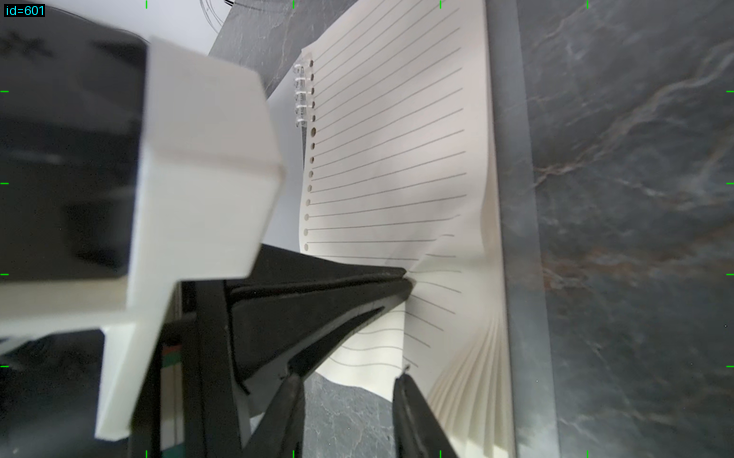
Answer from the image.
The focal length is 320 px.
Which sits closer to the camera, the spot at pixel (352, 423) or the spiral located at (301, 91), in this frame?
the spot at pixel (352, 423)

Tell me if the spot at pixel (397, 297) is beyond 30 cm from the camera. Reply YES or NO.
NO

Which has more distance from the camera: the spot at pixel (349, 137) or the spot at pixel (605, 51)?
the spot at pixel (349, 137)

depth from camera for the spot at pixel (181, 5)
50.5 cm

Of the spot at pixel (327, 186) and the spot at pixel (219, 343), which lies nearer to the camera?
the spot at pixel (219, 343)

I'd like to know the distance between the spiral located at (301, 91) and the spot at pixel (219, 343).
20.0 cm

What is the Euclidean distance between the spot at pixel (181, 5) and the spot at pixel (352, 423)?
63.7 cm

